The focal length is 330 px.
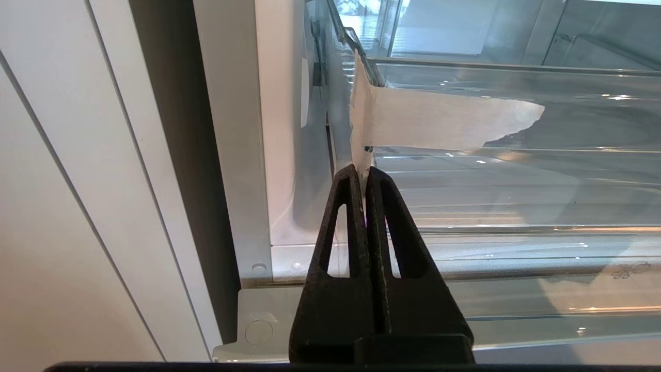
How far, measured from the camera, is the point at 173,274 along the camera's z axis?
0.328m

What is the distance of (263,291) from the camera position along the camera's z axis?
199 millimetres
